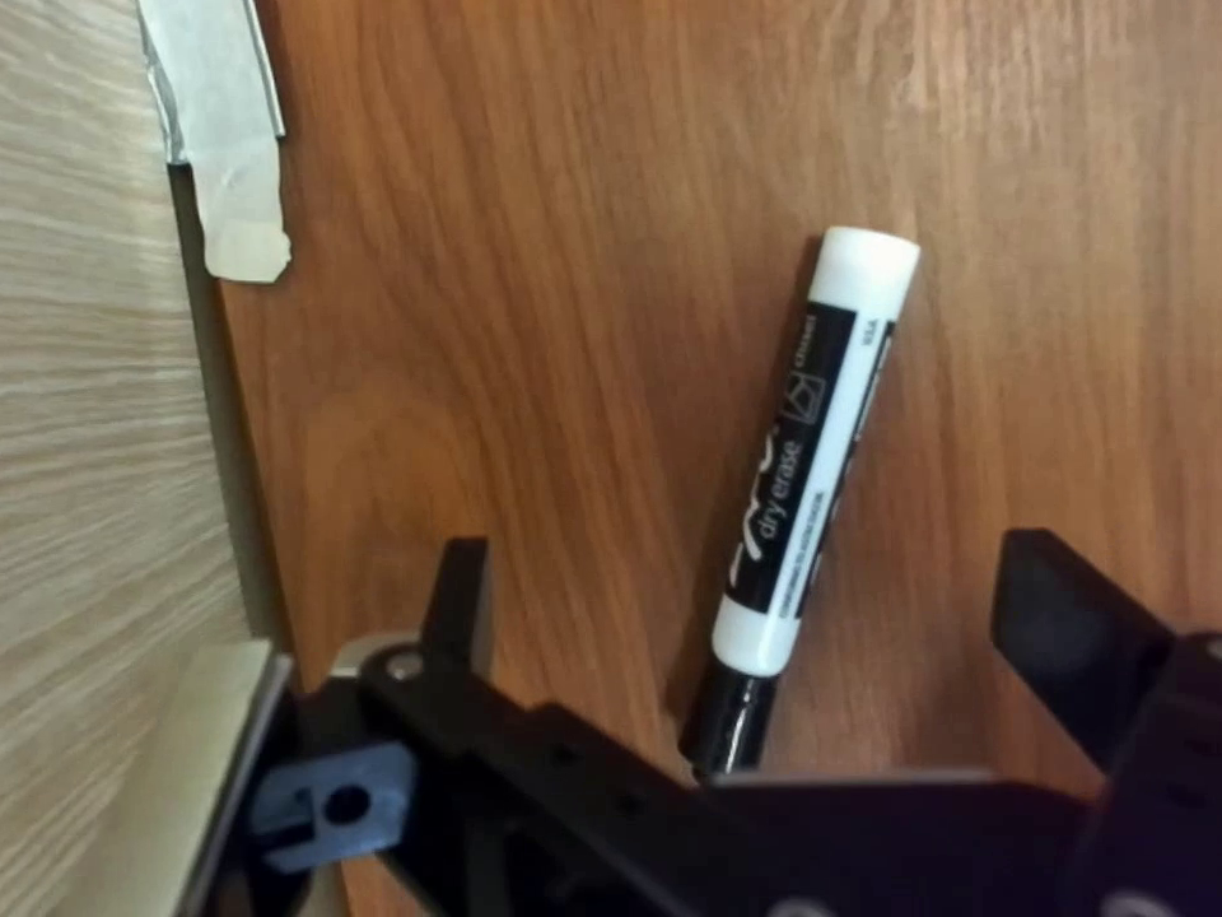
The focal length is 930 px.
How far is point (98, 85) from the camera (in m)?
0.202
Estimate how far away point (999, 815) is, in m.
0.090
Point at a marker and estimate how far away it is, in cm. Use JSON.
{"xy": [866, 259], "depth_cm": 18.4}
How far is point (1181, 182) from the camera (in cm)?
19.0
